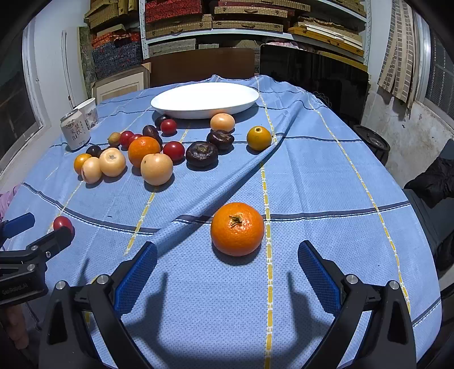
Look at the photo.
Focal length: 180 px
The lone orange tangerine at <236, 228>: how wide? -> 4.2 centimetres
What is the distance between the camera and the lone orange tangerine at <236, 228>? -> 12.6 centimetres
